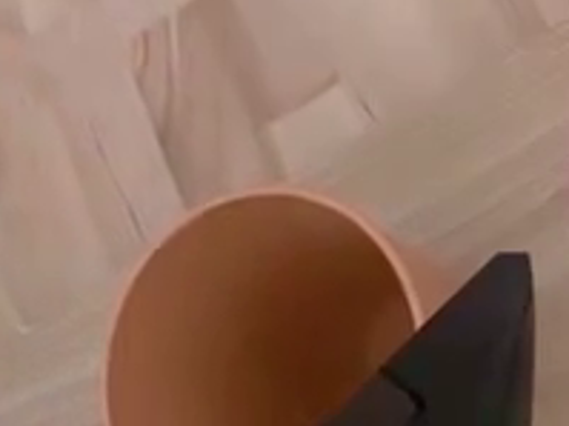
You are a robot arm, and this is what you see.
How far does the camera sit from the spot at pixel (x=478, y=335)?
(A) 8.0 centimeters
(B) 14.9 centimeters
A
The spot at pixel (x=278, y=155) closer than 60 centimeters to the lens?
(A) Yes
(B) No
A
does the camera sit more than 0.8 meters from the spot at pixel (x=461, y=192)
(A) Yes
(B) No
B
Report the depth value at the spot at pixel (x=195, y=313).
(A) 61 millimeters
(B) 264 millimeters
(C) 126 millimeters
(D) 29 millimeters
B
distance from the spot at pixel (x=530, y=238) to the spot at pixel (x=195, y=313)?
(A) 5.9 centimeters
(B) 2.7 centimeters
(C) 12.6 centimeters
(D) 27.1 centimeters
C
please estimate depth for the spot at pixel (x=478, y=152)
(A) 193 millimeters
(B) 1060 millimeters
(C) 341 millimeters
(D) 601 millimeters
C
